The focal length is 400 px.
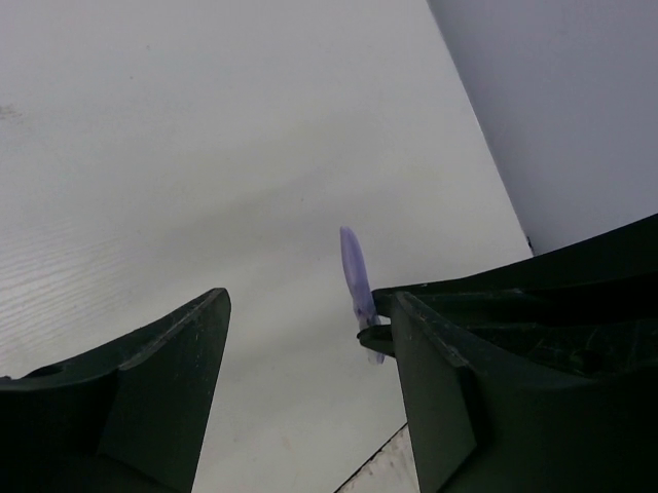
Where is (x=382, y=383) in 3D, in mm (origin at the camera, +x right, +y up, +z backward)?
(67, -150, -461)

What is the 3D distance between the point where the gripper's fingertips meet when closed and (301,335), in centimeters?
27.5

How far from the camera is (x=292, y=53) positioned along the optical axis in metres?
0.477

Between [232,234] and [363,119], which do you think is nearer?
[232,234]

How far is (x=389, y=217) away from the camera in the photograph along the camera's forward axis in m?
0.514

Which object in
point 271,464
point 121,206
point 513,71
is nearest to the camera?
point 121,206

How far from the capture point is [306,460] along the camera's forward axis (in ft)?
1.291

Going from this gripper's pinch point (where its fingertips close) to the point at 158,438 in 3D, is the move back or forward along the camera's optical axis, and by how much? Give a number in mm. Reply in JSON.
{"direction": "back", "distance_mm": 59}

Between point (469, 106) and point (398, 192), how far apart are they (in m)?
0.252

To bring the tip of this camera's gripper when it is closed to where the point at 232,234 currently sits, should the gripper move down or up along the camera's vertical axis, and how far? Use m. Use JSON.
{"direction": "up", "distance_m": 0.035}

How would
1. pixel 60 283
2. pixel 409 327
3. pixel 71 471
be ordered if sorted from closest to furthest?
1. pixel 71 471
2. pixel 409 327
3. pixel 60 283

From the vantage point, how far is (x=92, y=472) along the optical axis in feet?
0.224

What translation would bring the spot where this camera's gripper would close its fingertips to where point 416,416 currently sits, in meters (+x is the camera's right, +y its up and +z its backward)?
(0.031, -0.029, 0.036)

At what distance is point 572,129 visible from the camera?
61.9cm

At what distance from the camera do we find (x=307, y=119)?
47.1 centimetres

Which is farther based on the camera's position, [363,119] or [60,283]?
[363,119]

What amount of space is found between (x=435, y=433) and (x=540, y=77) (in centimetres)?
69.3

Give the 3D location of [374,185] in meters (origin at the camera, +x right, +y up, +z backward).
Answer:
(0.063, 0.086, -0.510)

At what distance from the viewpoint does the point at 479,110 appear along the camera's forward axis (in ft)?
2.338

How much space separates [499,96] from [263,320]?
0.567 m

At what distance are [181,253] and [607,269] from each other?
32.2 cm

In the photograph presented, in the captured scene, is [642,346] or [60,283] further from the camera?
[60,283]

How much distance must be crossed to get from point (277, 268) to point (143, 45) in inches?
9.87

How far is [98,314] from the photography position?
32.0 centimetres

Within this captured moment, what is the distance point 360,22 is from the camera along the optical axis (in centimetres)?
55.3

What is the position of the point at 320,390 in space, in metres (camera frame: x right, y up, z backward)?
(-0.005, -0.143, -0.416)

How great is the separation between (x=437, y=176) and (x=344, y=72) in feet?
0.637
